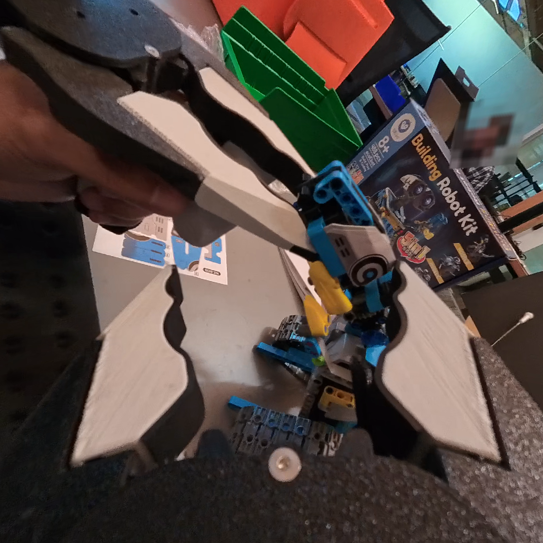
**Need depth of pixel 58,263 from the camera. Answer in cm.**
The camera is separated from pixel 58,263 by 20.8 centimeters.

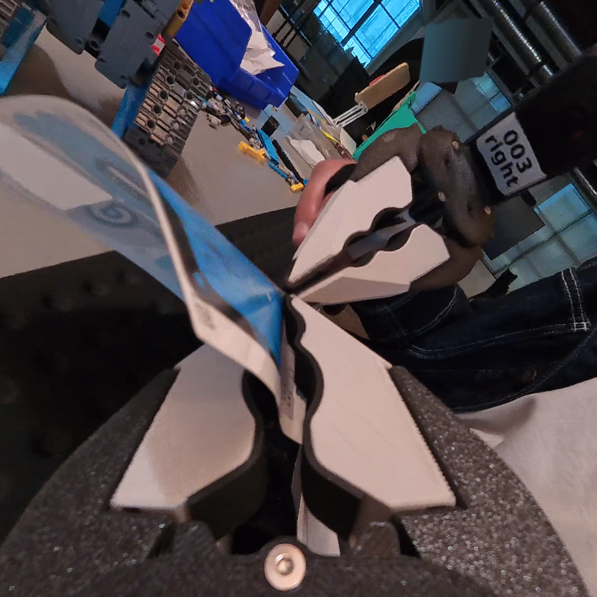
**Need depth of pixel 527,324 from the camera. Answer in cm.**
The camera is separated from pixel 527,324 by 33.5 centimeters.

